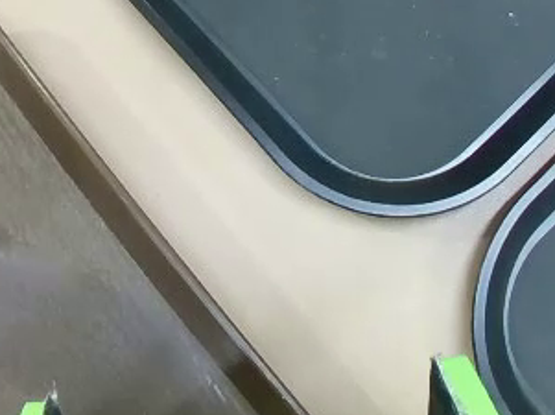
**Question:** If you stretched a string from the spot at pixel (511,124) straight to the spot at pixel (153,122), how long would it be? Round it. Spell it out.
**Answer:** fourteen centimetres

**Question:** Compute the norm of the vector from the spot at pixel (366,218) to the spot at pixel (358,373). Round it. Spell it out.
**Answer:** six centimetres

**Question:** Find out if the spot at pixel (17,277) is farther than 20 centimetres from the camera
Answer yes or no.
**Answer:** yes

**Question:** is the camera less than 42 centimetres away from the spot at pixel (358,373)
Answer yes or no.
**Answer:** yes

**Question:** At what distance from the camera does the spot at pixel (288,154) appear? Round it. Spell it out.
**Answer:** twenty-five centimetres

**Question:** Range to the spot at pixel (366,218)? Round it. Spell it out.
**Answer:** twenty-five centimetres

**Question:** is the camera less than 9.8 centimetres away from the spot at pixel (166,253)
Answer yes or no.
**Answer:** no

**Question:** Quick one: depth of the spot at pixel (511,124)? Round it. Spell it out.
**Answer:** twenty-four centimetres

